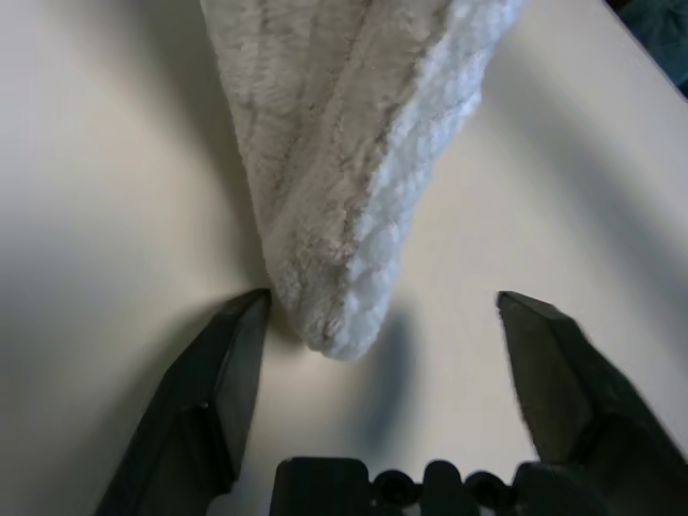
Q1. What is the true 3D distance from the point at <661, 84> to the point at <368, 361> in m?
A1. 0.58 m or so.

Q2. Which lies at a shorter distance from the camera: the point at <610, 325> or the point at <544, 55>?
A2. The nearer one is the point at <610, 325>.

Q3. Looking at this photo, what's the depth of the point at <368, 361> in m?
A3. That's 0.14 m.

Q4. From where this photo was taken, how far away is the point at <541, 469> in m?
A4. Maybe 0.06 m.

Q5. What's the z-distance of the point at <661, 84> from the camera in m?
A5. Its depth is about 0.51 m.

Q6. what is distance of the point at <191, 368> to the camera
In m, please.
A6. About 0.08 m from the camera.

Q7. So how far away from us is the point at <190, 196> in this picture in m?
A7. Somewhere near 0.12 m.

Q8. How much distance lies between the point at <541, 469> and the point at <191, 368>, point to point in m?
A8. 0.06 m

